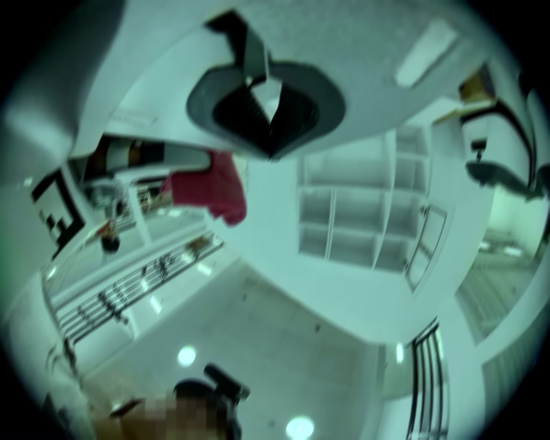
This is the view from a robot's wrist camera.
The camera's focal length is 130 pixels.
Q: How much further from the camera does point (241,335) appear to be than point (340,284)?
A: That's about 1.97 m.
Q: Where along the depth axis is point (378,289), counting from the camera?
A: Approximately 1.13 m.
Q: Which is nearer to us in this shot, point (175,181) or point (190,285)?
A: Point (175,181) sits closer.
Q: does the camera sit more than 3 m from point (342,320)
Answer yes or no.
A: no
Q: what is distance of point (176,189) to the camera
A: It's roughly 0.12 m from the lens.
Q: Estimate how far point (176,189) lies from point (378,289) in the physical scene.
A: Roughly 1.82 m in a straight line.
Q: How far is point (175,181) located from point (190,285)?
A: Just about 6.43 m.
